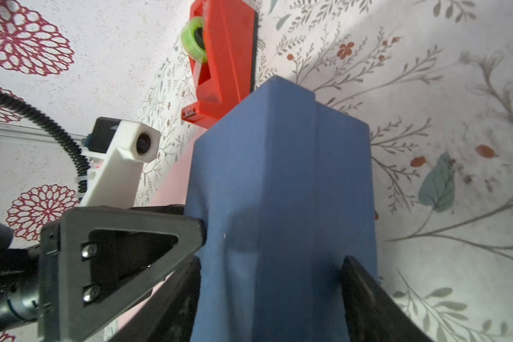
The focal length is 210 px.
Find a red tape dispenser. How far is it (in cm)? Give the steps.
Position in the image: (225, 54)
Edges: (187, 53), (255, 56)
Apparent size = √((255 - 187)² + (56 - 53)²) = 68 px
True size ≈ 8.0 cm
Distance = focal length · true size / apparent size = 210 · 8.0 / 68 = 24.7 cm
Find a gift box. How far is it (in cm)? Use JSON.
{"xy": [280, 176], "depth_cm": 8.5}
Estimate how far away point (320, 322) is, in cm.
8.4
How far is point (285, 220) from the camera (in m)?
0.082
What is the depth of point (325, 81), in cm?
19.2
